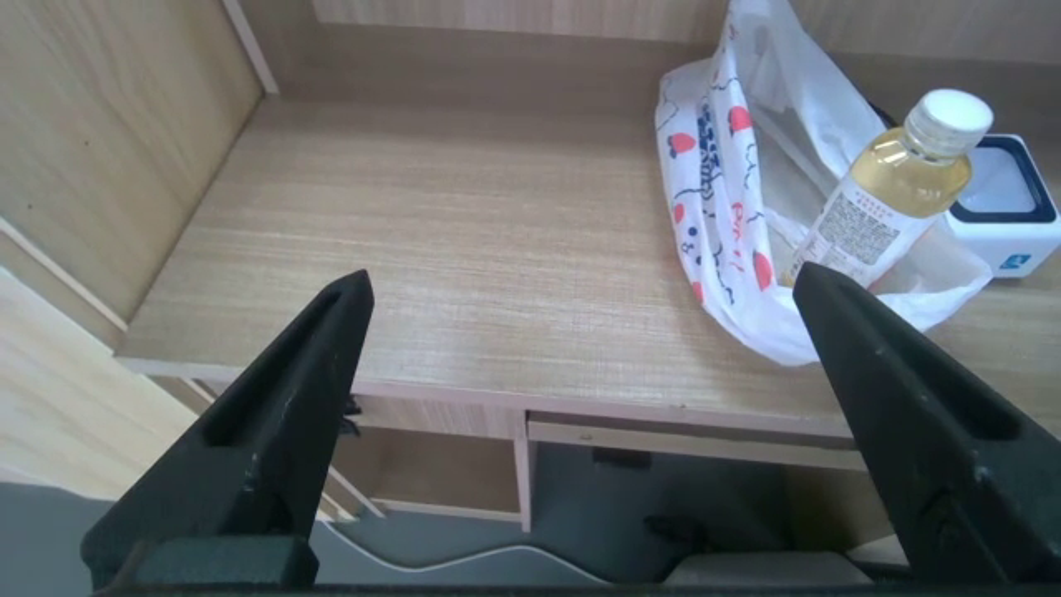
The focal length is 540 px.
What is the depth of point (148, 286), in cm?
45.7
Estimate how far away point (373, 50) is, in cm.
63.7
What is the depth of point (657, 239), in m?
0.488
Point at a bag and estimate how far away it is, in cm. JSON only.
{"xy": [768, 123], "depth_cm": 53.3}
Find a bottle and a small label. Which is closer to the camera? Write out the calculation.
Bottle: at (907, 176), depth ≈ 33.6 cm
Small label: at (864, 234), depth ≈ 37.1 cm
Compare the depths: 33.6 < 37.1
Closer: bottle
